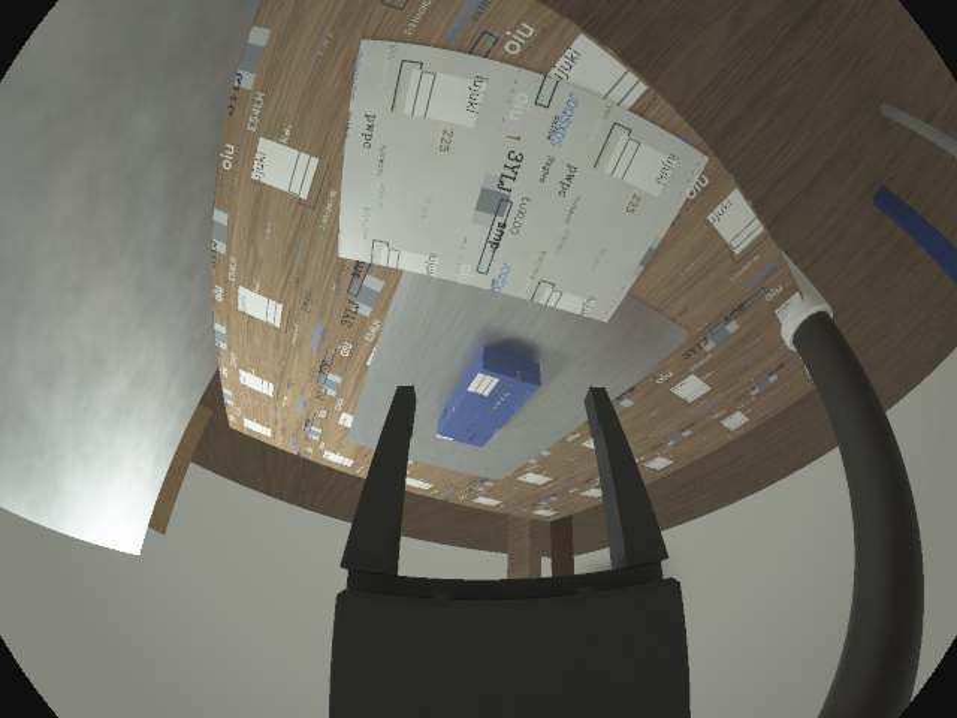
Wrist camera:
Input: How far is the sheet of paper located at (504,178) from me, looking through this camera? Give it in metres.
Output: 0.256 meters
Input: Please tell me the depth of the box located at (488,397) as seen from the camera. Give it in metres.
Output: 0.424 meters
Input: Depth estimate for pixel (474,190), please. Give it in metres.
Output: 0.265 meters
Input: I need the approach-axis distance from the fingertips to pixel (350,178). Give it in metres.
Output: 0.215 meters
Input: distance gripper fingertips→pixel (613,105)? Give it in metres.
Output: 0.239 meters
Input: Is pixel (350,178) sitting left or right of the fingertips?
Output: Left
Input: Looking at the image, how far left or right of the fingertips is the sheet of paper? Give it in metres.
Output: 0.012 meters right
